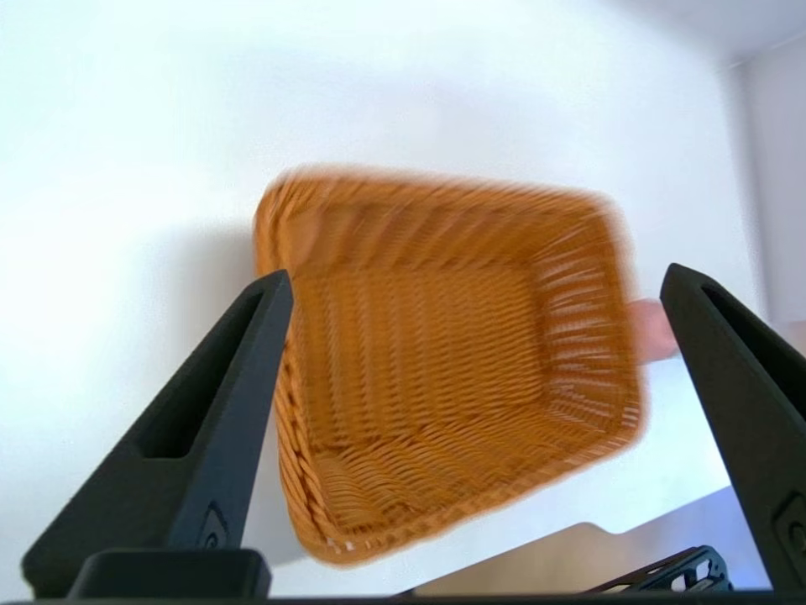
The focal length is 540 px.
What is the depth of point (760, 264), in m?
0.835
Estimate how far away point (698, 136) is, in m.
0.775
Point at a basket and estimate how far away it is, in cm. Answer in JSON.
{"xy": [445, 353], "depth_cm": 42.1}
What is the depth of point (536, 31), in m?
0.582
